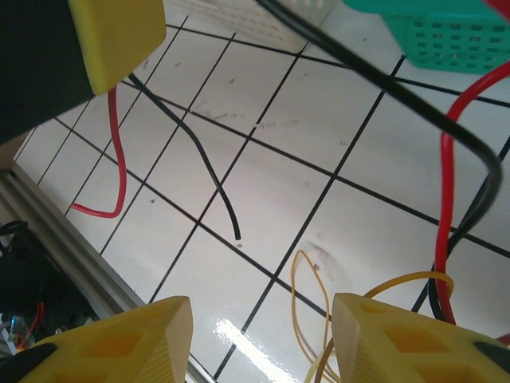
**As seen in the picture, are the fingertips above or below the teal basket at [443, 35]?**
The fingertips appear below the teal basket at [443, 35] in the picture.

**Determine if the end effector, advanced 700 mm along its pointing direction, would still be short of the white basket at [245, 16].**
no

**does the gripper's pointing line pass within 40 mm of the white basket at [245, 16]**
no

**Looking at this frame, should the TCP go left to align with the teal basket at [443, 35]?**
no

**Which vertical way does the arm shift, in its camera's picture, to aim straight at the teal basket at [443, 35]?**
Needs to go up.

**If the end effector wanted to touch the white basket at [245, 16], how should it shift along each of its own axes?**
Move 13 mm left, 92 mm up and 288 mm forward.

